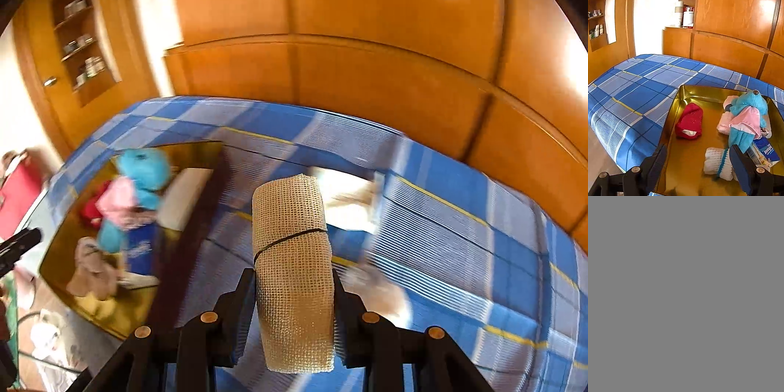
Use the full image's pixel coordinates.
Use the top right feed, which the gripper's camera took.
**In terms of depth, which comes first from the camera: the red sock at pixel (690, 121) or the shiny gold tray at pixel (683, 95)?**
the red sock

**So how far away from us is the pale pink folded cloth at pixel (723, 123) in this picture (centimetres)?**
23.5 centimetres

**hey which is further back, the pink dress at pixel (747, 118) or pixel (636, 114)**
pixel (636, 114)

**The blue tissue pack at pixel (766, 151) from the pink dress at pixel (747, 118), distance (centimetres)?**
8.2 centimetres

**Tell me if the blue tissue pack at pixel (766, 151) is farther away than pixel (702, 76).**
no

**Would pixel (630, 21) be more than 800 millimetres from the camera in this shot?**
yes

